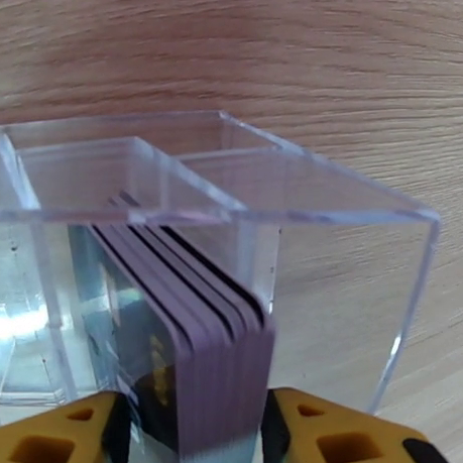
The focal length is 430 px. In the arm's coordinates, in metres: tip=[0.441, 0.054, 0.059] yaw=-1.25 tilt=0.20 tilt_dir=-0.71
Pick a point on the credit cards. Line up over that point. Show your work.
Credit cards: at (208, 324)
Going straight down, the gripper lands at: (199, 408)
Gap right in the image ≈ -0.001 m
Gap up in the image ≈ 0.035 m
Image right, in the arm's axes = (cos(yaw), sin(yaw)) = (cos(-1.25), sin(-1.25)) = (0.315, -0.949)
Image up, in the arm's axes = (-sin(yaw), cos(yaw)) = (0.949, 0.315)
Move = gap right * image right + gap up * image up = -0.001 * (0.315, -0.949) + 0.035 * (0.949, 0.315) = (0.033, 0.012) m
Target = tip + move = (0.441, 0.054) + (0.033, 0.012) = (0.474, 0.066) m
Distance to move = sqrt(0.033^2 + 0.012^2) = 0.035 m
Lined up to begin with (within 0.02 m)? 0.035 >= 0.02, so no
